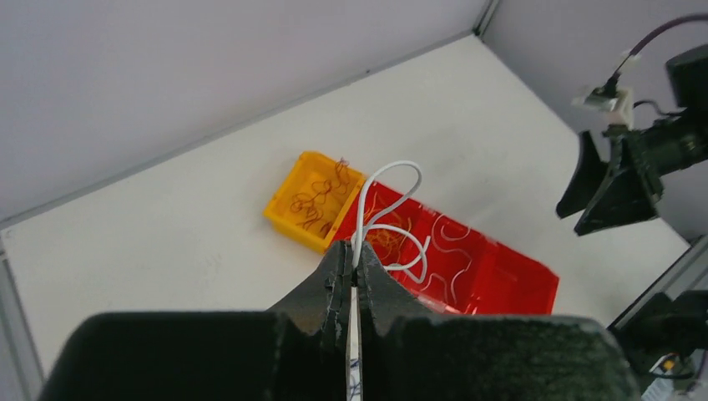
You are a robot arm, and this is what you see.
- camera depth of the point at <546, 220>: 73.1cm
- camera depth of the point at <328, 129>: 75.9cm
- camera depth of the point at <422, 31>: 83.2cm
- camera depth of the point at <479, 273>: 58.3cm
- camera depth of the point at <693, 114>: 39.3cm
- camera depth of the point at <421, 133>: 78.3cm
